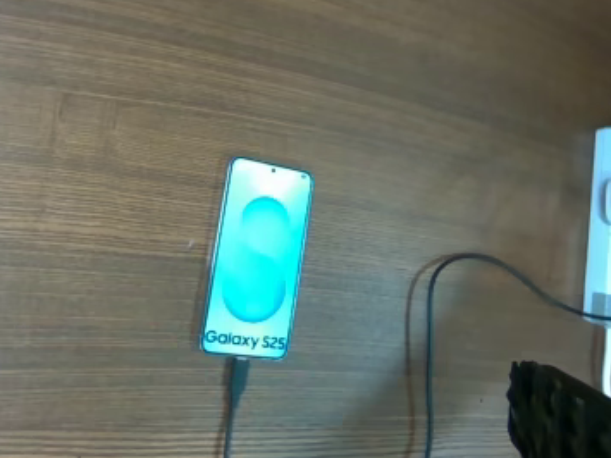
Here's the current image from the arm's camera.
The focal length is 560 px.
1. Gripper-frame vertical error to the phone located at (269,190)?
down by 11.3 cm
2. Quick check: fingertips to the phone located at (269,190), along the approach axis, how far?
31.2 cm
